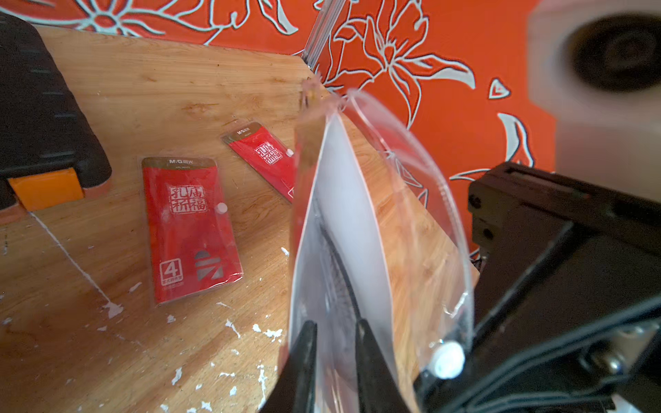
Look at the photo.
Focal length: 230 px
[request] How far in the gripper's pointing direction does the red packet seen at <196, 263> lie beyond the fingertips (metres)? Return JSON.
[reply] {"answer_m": 0.126}
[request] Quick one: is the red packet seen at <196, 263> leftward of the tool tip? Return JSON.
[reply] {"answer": true}
